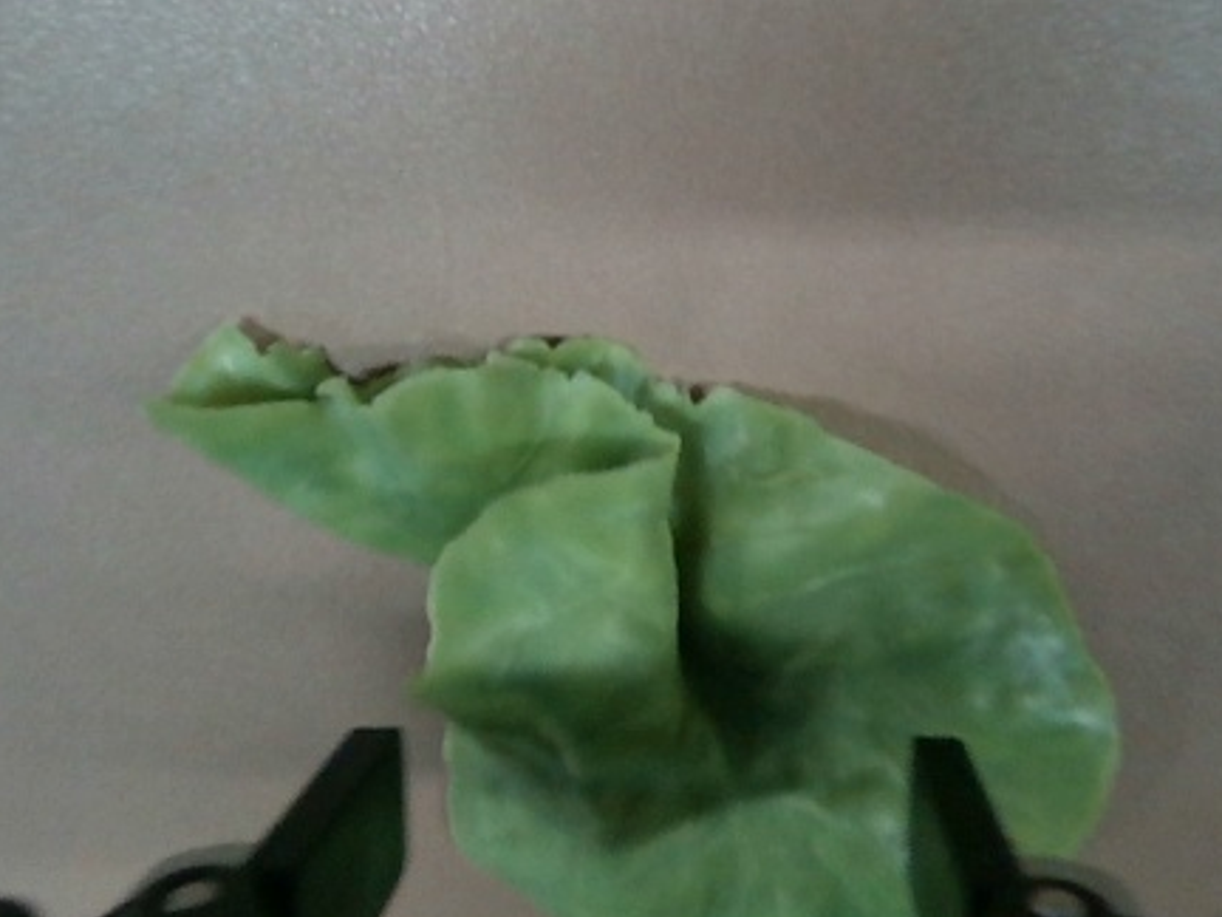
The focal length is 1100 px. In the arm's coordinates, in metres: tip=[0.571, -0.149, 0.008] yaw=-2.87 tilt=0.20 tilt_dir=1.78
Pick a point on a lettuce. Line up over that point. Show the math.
Lettuce: pixel (691, 680)
Going straight down, the gripper lands at: (655, 809)
Gap right in the picture ~ 0.006 m
Gap up in the picture ~ 0.021 m
Picture right, in the arm's axes = (cos(yaw), sin(yaw)) = (cos(-2.87), sin(-2.87)) = (-0.963, -0.268)
Picture up, in the arm's axes = (-sin(yaw), cos(yaw)) = (0.268, -0.963)
Move = gap right * picture right + gap up * picture up = 0.006 * (-0.963, -0.268) + 0.021 * (0.268, -0.963) = (0.000, -0.022) m
New position = tip + move = (0.571, -0.149) + (0.000, -0.022) = (0.571, -0.171) m
Distance to move = sqrt(0.000**2 + (-0.022)**2) = 0.022 m
Lined up before moving (within 0.02 m)? 0.022 >= 0.02, so no
